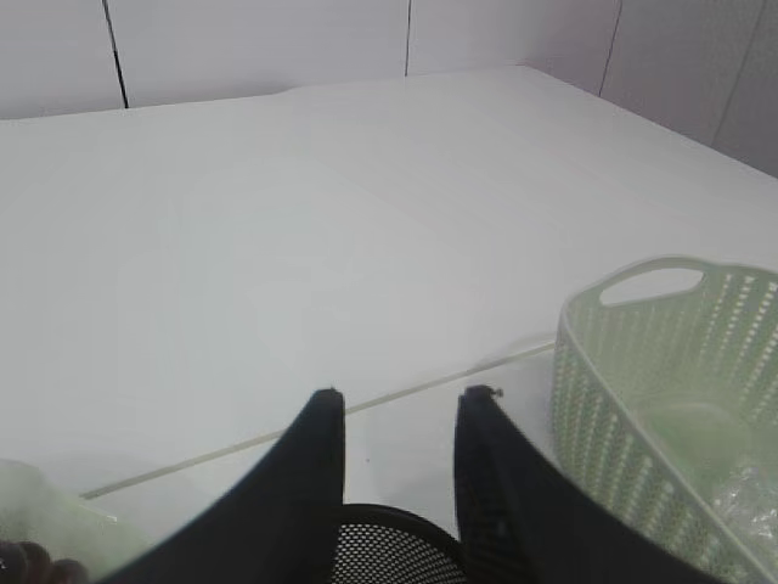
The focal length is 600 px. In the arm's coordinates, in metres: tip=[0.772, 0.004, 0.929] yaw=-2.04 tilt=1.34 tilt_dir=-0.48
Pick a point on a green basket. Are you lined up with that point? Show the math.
Green basket: at (665, 380)
Where the gripper would land, going straight down: below the picture
Gap right in the picture: about 0.170 m
Gap up in the picture: about 0.182 m
Picture right, in the arm's axes = (cos(yaw), sin(yaw)) = (cos(-2.04), sin(-2.04)) = (-0.452, -0.892)
Picture up, in the arm's axes = (-sin(yaw), cos(yaw)) = (0.892, -0.452)
Move = gap right * picture right + gap up * picture up = 0.170 * (-0.452, -0.892) + 0.182 * (0.892, -0.452) = (0.086, -0.234) m
Target = tip + move = (0.772, 0.004) + (0.086, -0.234) = (0.858, -0.230) m
Distance to move = sqrt(0.086^2 + (-0.234)^2) = 0.249 m
Lined up (within 0.02 m)? 0.249 >= 0.02, so no
